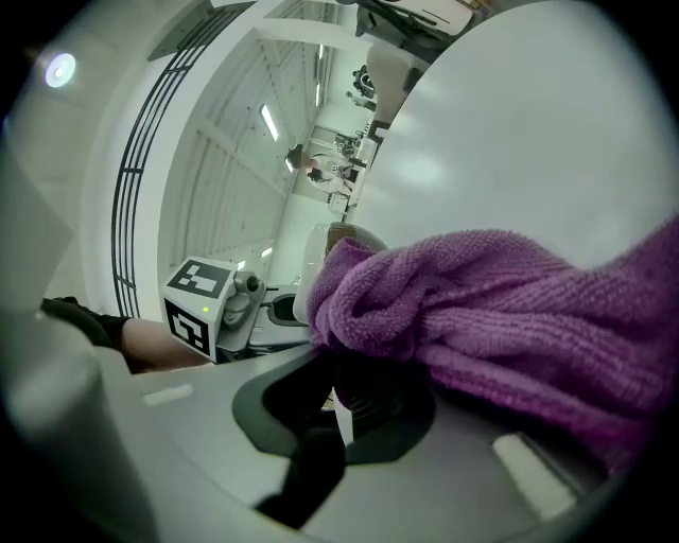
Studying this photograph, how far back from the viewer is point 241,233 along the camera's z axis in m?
3.828

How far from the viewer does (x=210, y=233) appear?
97.71 inches

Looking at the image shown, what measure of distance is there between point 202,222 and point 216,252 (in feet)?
3.017

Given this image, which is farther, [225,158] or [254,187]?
[254,187]

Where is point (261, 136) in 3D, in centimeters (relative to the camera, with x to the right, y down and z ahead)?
(-178.1, -298.9, 286.9)

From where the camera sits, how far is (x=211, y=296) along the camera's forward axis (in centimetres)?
12.0

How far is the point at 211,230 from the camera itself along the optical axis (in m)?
2.489

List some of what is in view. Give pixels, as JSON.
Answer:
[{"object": "purple cloth", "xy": [499, 309]}]

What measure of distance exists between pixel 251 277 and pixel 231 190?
3622mm

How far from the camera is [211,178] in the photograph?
77.77 inches

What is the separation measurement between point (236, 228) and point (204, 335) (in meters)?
4.205

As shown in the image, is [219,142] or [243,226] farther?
[243,226]

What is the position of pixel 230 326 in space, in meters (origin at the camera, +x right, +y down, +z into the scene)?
(-0.098, 0.054, 0.125)

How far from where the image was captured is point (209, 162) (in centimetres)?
176.3

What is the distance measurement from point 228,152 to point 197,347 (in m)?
3.291

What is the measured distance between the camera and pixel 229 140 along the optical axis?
182.2cm

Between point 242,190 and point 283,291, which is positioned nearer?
point 283,291

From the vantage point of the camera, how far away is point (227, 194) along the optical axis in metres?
2.621
